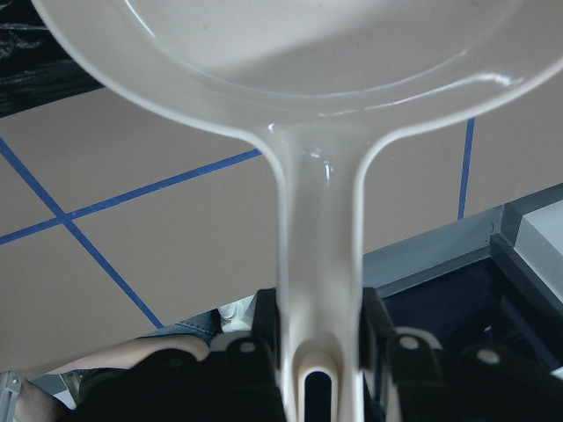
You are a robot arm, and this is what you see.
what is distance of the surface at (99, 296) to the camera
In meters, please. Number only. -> 0.520
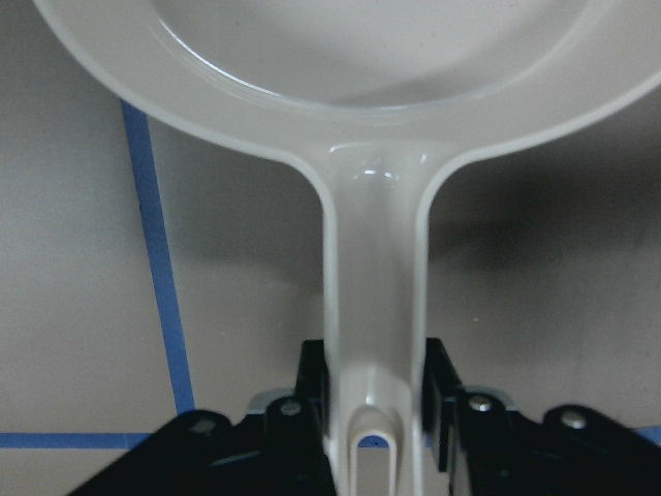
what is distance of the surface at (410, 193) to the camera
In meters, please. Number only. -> 0.149
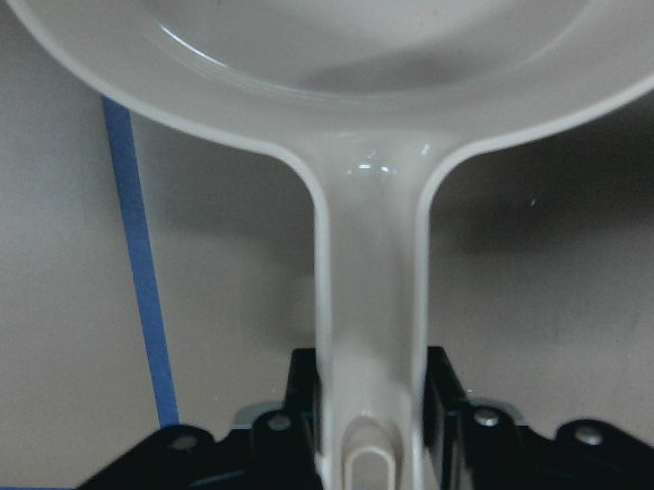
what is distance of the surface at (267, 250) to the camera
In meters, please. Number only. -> 0.218
